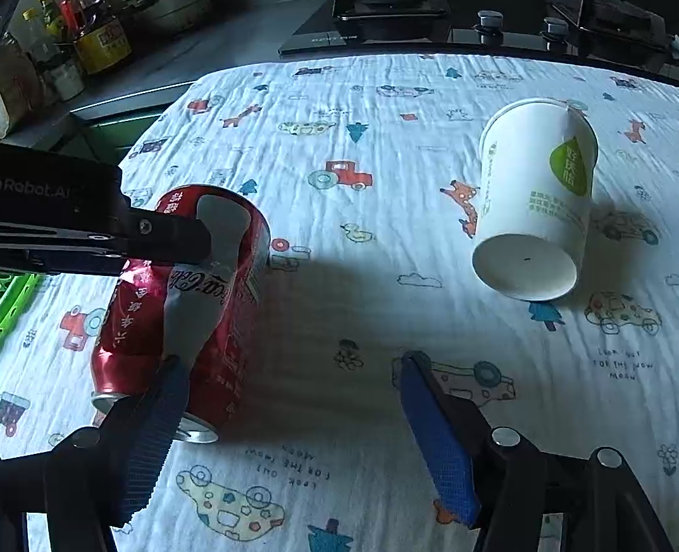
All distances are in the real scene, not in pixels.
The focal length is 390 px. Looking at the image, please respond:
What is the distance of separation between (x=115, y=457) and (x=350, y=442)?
105mm

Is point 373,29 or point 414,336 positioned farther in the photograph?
point 373,29

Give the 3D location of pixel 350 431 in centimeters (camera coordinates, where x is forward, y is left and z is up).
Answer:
(15.5, -0.6, -6.5)

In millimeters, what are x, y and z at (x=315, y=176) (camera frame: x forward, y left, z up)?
(266, 16, 69)

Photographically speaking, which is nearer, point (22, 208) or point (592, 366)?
point (22, 208)

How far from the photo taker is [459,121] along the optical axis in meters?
0.289

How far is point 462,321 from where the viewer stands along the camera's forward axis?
17.9 cm

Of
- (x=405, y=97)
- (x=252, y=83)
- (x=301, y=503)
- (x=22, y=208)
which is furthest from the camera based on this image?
(x=252, y=83)

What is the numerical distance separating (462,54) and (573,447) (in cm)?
45.8

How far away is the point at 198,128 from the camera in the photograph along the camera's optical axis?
35.1cm

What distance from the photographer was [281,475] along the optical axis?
0.145 meters

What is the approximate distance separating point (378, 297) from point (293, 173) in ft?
0.415

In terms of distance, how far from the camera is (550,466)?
7.4cm

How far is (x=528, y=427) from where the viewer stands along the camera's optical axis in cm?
14.2

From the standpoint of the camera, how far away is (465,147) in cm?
26.6

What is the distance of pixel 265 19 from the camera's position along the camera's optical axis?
0.683 m

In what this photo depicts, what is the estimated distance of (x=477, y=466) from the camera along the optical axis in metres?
0.073

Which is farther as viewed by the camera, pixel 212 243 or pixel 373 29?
pixel 373 29

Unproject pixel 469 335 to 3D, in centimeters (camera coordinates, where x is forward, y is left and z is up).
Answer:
(17.4, -6.1, -2.8)

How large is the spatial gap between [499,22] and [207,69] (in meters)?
0.453

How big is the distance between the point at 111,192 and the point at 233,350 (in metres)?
0.081

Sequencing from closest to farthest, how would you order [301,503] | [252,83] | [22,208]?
[22,208], [301,503], [252,83]

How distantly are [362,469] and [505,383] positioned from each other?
71mm
